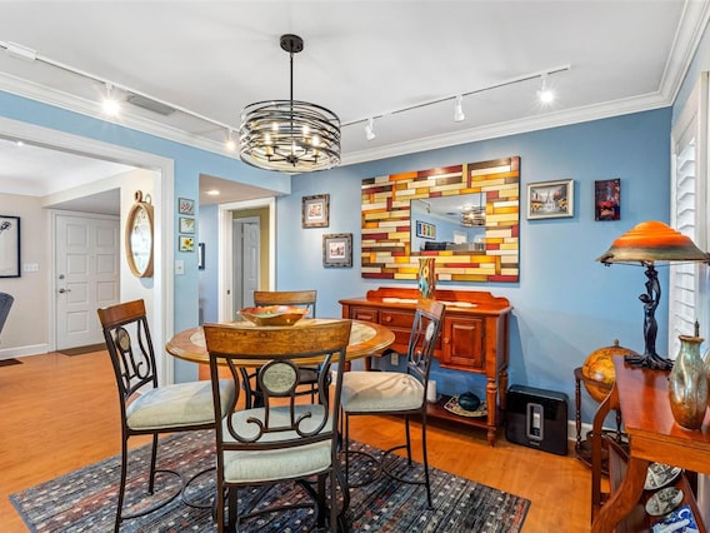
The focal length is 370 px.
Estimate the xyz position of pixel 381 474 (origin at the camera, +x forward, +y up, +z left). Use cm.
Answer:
(224, -127, -17)

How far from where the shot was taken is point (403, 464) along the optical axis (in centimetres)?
236

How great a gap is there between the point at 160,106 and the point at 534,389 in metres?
3.53

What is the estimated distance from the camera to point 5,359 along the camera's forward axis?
16.9 feet

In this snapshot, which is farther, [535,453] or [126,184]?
[126,184]

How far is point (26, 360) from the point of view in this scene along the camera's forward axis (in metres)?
5.10

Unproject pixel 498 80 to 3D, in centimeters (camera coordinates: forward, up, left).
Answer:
(228, 118, -91)

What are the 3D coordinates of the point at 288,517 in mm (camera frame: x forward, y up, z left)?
(1878, -1270, 336)

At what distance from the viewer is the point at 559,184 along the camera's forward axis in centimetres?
272

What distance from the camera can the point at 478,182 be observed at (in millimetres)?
3099

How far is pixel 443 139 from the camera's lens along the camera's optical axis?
10.7 ft

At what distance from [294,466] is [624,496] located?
1066 millimetres

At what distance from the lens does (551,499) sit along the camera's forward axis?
6.52 ft

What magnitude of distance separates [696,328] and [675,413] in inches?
25.6

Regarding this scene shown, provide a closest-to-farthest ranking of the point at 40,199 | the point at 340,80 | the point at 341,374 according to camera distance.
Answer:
the point at 341,374 → the point at 340,80 → the point at 40,199

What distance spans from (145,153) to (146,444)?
2273mm

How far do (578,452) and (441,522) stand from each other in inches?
48.7

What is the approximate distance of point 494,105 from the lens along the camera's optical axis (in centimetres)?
264

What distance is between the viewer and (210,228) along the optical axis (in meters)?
5.77

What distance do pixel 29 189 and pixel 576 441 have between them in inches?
288

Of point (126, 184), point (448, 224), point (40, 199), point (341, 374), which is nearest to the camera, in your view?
point (341, 374)

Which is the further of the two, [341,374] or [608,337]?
[608,337]

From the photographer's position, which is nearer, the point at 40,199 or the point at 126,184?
the point at 126,184
